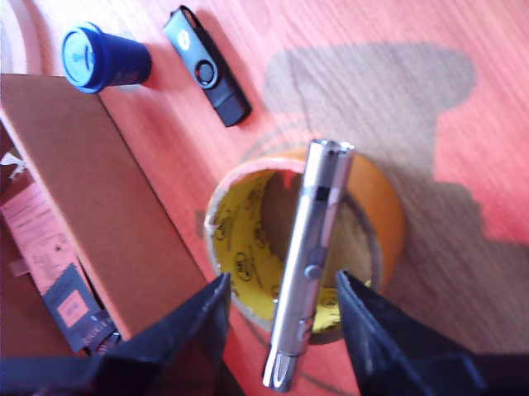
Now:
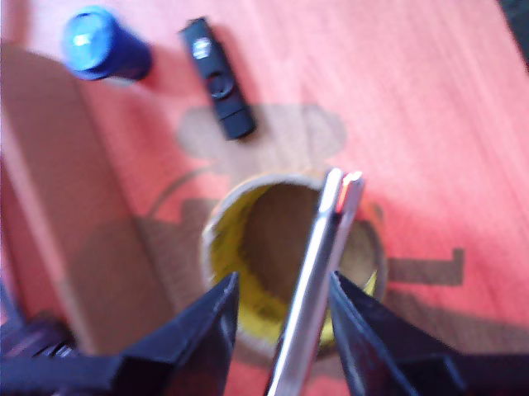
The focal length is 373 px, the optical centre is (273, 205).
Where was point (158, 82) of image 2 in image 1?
[160, 80]
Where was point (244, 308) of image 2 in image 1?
[257, 293]
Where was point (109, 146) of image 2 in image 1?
[133, 148]
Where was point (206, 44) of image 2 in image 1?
[187, 34]
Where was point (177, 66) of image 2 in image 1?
[171, 61]
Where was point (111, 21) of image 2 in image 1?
[92, 34]
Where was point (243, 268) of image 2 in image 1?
[263, 251]
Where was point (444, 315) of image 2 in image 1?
[476, 285]
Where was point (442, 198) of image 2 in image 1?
[458, 156]
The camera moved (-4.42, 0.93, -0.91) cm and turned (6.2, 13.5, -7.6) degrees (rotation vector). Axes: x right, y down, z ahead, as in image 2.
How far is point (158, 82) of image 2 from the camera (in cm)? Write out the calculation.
In image 1: (160, 80)
Lens distortion: small
Corrected for the turn = (160, 80) rotated by (-6.2, -13.5, 7.6) degrees = (78, 93)
Shift in x = 78 − 158 = -80 px
Pixels from centre = 78 − 273 = -195 px
Depth = (focal length × move right − pixels from centre × move ahead) ÷ shift = (373 × (-4.42) − (-195) × (-0.91)) ÷ (-80) = (-1648.66 − 177.45) ÷ (-80) = -1826.11 ÷ (-80) = 22.8 cm
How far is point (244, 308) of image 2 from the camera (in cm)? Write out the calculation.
In image 1: (257, 293)
Lens distortion: small
Corrected for the turn = (257, 293) rotated by (-6.2, -13.5, 7.6) degrees = (149, 333)
Shift in x = 149 − 244 = -95 px
Pixels from centre = 149 − 273 = -124 px
Depth = (focal length × move right − pixels from centre × move ahead) ÷ shift = (373 × (-4.42) − (-124) × (-0.91)) ÷ (-95) = (-1648.66 − 112.84) ÷ (-95) = -1761.5 ÷ (-95) = 18.5 cm
